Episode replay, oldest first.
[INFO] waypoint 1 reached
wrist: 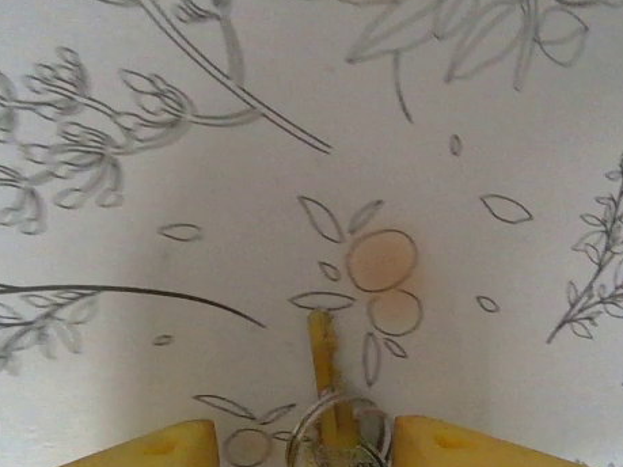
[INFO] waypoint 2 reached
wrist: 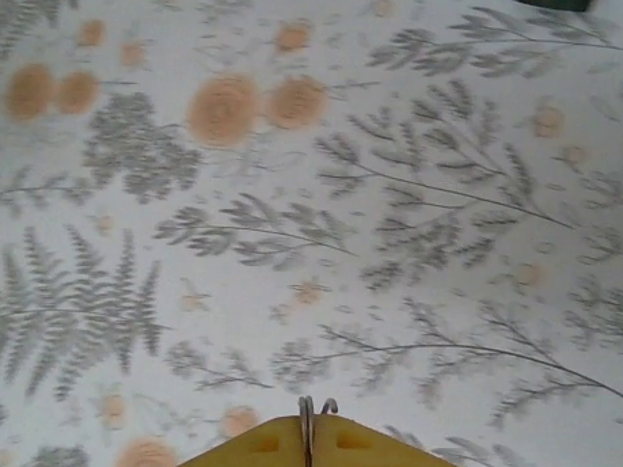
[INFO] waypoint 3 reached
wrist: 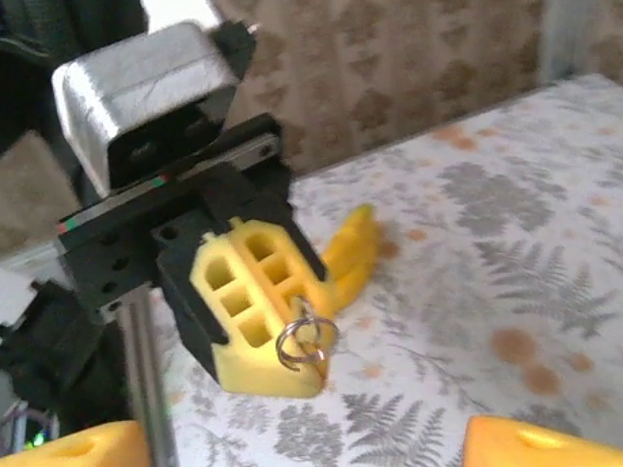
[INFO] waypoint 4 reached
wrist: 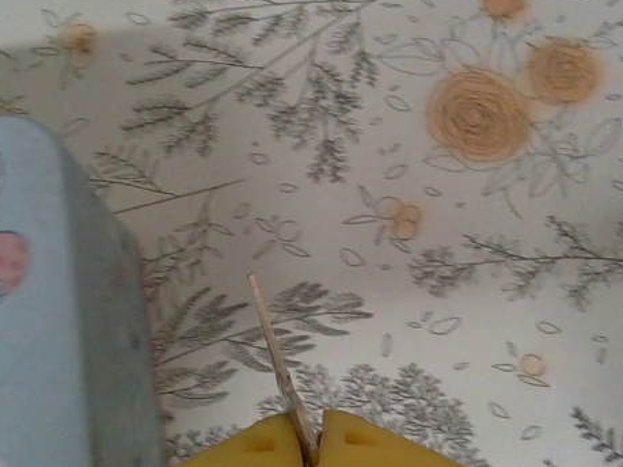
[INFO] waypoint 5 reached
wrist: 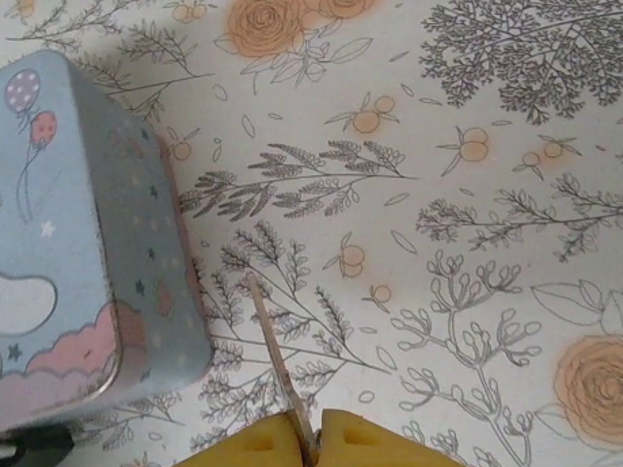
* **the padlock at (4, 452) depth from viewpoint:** 20.7 cm
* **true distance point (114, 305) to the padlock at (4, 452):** 10.0 cm
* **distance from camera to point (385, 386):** 21.0 cm
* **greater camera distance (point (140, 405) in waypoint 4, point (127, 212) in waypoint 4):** Point (127, 212) in waypoint 4
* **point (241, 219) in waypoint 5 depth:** 24.2 cm
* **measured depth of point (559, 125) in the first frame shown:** 9.5 cm
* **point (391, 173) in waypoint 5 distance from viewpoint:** 22.9 cm
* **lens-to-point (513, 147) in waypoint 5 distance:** 21.8 cm
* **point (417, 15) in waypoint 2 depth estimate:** 26.3 cm
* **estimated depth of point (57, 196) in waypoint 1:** 8.9 cm
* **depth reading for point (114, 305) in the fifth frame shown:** 16.4 cm
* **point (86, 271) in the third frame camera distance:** 18.4 cm
